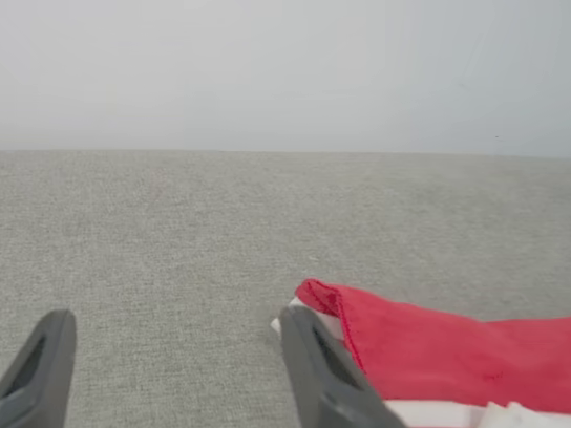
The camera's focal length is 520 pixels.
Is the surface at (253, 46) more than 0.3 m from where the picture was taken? Yes.
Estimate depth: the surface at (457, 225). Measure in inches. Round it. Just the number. 14
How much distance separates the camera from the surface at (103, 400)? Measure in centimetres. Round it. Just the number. 20
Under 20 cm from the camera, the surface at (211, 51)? No.
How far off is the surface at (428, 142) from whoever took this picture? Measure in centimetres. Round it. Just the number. 71
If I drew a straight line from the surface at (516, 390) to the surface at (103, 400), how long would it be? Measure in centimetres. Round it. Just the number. 17
